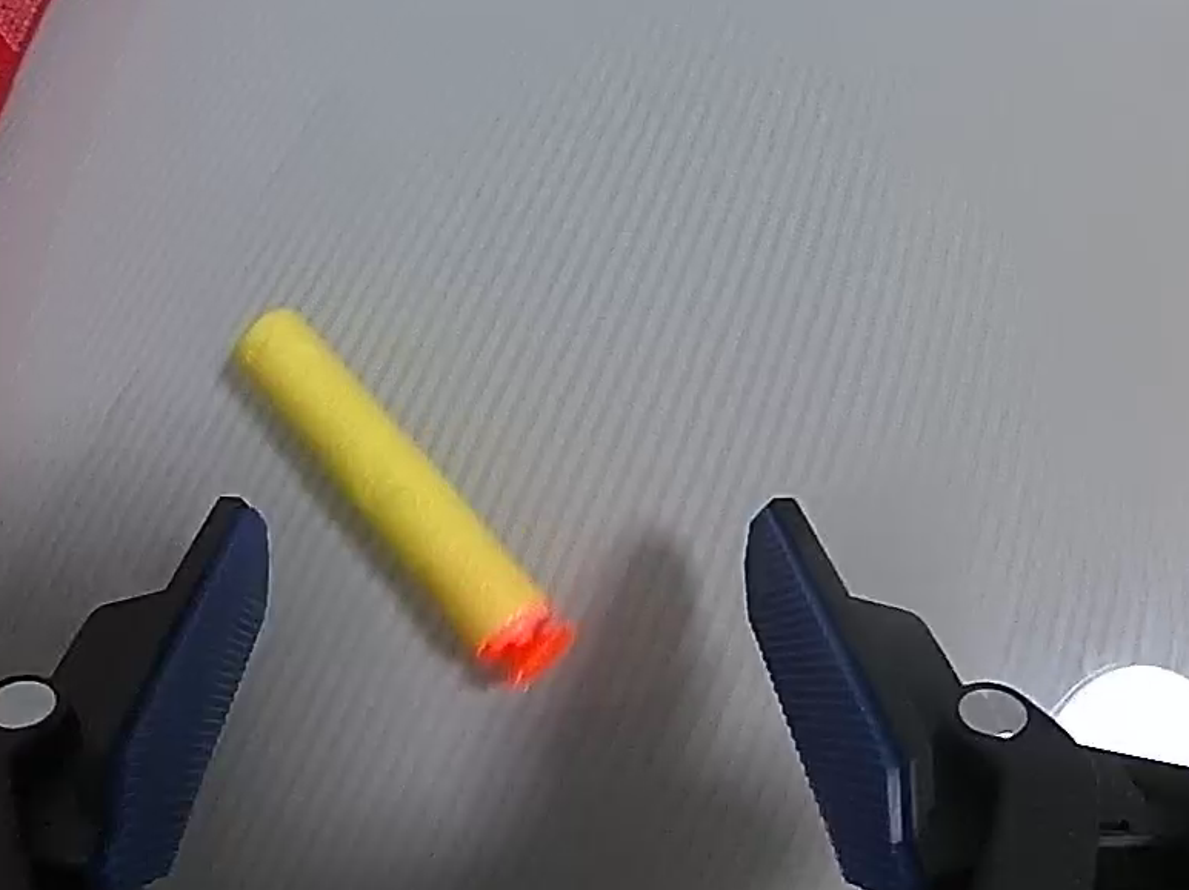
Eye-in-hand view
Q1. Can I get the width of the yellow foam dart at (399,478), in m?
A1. 0.014m

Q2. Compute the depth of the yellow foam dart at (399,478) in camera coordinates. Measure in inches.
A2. 5.3in

